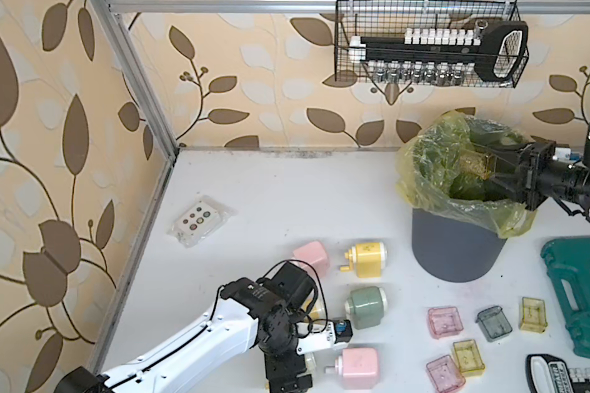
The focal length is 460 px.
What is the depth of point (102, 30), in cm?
96.2
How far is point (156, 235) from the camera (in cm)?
107.6
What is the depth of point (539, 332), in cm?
90.9
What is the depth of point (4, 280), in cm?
70.8
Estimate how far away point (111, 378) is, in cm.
45.1
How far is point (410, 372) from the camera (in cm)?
86.8
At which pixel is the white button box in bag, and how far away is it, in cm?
(202, 216), 105.1 cm
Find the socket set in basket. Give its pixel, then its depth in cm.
(497, 51), 85.0 cm
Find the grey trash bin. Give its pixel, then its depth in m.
(447, 250), 1.009 m
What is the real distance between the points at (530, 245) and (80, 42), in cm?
102.5
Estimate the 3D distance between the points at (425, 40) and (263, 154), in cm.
56.9
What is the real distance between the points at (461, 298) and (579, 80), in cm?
59.3
